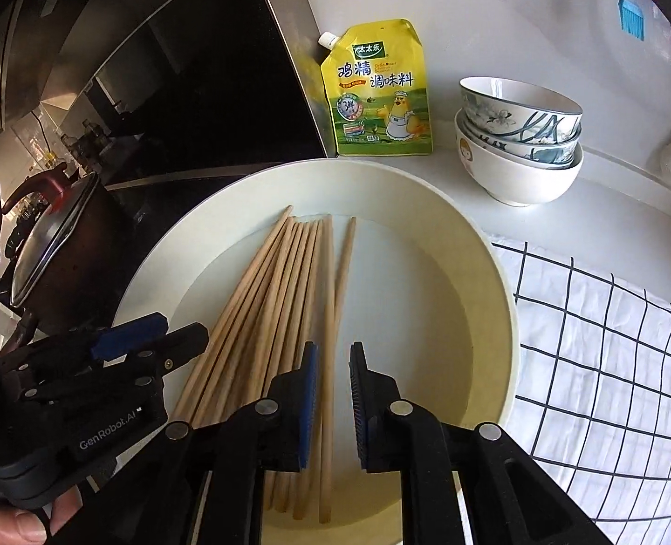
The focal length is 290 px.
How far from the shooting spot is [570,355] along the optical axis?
16.1 cm

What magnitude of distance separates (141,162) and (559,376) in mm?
756

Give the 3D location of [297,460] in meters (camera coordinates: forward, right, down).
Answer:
(0.063, -0.010, 0.049)

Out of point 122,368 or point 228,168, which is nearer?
point 122,368

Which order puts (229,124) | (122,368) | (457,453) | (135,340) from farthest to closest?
(229,124) → (135,340) → (122,368) → (457,453)

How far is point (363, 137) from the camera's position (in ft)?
1.09

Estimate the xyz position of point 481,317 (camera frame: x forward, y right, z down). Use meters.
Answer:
(0.156, 0.088, 0.026)

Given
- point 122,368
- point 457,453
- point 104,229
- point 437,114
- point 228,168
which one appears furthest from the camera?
point 228,168

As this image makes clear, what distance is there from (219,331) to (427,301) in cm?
16.1

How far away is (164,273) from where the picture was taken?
0.24m

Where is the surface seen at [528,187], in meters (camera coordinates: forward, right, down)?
(0.201, 0.167, -0.076)

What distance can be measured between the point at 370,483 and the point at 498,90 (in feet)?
1.14

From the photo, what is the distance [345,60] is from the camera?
0.893ft

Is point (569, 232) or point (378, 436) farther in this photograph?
point (569, 232)

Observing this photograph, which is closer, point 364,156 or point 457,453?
point 457,453

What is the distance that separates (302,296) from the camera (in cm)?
21.9

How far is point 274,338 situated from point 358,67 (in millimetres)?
307

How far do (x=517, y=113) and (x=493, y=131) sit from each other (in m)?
0.03

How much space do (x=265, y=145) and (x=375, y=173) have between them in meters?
0.21

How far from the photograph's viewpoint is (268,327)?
20.7 centimetres

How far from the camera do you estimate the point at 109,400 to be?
0.07m

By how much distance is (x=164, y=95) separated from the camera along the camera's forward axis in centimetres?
31.6

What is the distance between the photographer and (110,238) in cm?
23.6
